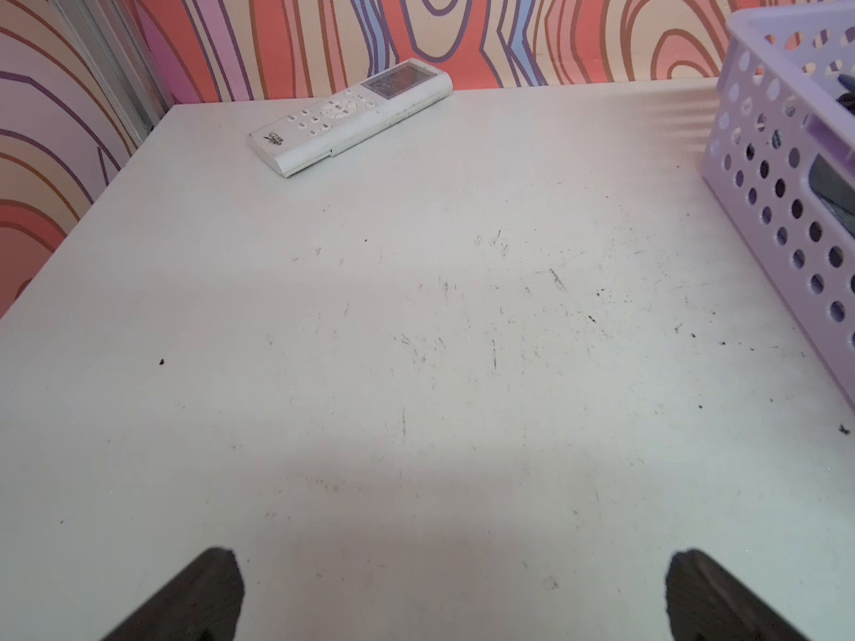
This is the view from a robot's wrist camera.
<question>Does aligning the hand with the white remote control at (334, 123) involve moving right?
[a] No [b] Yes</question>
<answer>a</answer>
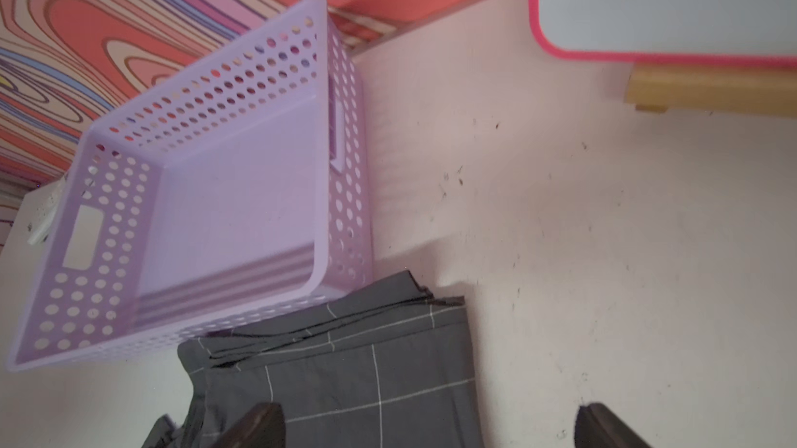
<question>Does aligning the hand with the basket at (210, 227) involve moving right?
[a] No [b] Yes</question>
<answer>a</answer>
